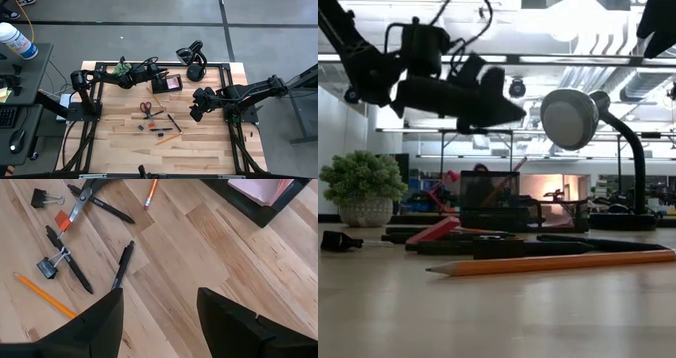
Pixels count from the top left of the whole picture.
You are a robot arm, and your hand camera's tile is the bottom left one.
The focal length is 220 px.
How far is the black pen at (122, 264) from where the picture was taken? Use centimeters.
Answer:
33.2 cm.
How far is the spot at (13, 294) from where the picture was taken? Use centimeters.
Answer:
33.9 cm.
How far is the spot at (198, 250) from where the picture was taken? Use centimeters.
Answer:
33.5 cm.
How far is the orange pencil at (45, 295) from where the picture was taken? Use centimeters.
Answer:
33.2 cm.
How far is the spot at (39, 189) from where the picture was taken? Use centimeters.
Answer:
36.1 cm.
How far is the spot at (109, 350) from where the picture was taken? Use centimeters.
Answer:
7.7 cm.
